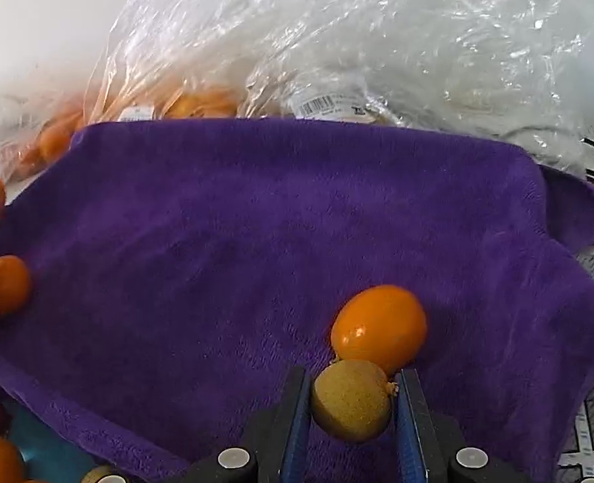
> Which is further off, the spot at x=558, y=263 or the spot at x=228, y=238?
the spot at x=228, y=238
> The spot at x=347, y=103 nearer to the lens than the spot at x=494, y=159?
no
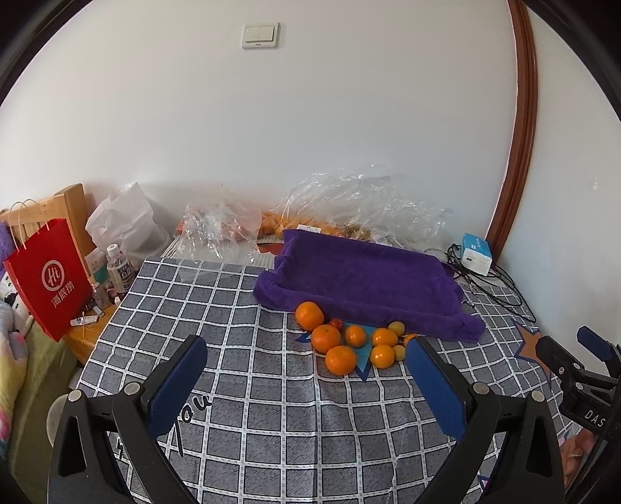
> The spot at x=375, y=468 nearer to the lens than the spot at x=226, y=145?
yes
